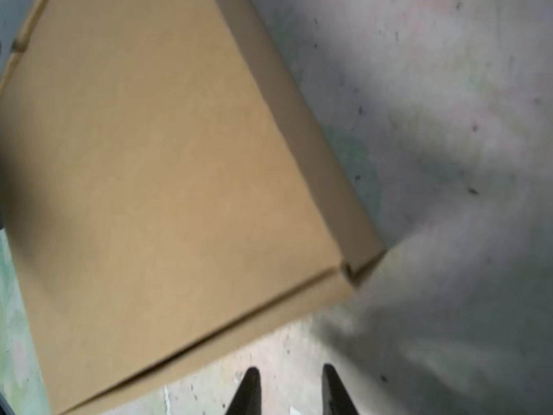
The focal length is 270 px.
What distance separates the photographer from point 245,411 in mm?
70

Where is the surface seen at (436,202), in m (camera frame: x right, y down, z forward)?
(0.054, -0.001, 0.091)

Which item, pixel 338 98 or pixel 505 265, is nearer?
pixel 505 265

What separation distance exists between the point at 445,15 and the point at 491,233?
2.67 inches

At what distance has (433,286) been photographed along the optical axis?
91 mm

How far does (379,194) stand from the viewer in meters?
0.100

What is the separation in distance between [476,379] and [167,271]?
0.355 ft

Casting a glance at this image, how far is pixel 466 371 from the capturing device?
0.280ft

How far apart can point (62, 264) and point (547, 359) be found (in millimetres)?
186

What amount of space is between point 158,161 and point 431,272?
101mm

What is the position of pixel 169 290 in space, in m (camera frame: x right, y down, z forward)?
(-0.037, 0.028, 0.095)

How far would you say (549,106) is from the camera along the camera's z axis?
7.7cm

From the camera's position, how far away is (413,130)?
0.095 metres

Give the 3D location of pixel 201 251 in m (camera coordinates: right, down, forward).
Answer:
(-0.024, 0.014, 0.088)

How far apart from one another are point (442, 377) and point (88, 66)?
0.172m

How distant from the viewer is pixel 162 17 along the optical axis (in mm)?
96

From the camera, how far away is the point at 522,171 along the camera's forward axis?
0.262 ft

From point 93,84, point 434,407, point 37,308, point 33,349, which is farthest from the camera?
point 33,349

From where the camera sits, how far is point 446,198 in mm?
90

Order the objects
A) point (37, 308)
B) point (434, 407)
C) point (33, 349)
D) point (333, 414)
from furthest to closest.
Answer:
1. point (33, 349)
2. point (37, 308)
3. point (434, 407)
4. point (333, 414)

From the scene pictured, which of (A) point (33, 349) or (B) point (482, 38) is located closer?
(B) point (482, 38)
